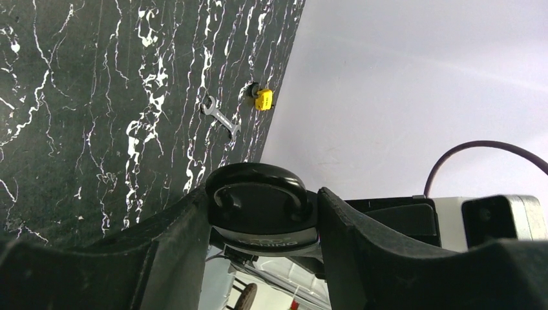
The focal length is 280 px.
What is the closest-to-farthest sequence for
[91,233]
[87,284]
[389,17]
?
[87,284] → [91,233] → [389,17]

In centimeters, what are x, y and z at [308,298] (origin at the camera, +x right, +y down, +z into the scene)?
(13.1, 46.7, 92.0)

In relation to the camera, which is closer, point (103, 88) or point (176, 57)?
point (103, 88)

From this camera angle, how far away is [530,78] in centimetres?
64.9

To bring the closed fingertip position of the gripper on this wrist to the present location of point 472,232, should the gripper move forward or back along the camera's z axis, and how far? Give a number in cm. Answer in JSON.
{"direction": "forward", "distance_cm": 5.3}

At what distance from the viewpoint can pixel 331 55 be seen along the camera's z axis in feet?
2.601

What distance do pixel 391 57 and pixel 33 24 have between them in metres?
0.750

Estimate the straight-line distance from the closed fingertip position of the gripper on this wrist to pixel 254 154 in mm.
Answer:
667

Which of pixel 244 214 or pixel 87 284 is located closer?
pixel 87 284

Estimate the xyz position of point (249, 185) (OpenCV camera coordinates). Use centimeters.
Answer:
(-1.0, 1.3, 13.6)

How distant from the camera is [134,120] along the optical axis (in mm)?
356

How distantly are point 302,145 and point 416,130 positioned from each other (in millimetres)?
321

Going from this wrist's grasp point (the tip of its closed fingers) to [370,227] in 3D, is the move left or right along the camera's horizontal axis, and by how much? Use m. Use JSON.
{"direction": "right", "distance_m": 0.035}

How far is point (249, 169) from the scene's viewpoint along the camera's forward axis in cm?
12.4

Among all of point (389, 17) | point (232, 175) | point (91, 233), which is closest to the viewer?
point (232, 175)

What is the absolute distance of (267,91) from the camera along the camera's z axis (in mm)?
676

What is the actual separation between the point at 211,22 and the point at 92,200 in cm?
30.2

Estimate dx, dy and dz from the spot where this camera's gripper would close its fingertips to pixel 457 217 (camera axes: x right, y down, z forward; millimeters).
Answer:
(144, 28, 58)

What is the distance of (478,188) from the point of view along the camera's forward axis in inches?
28.44

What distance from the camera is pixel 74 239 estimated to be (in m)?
0.334

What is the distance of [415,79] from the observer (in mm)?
733

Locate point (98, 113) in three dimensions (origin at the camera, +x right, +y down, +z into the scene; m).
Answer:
(-0.187, -0.048, 0.305)

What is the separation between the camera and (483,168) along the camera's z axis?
2.329 ft

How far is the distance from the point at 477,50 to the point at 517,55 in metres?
0.084

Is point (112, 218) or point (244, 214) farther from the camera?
point (112, 218)

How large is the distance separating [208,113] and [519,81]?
730 millimetres

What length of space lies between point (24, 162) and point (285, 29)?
24.19 inches
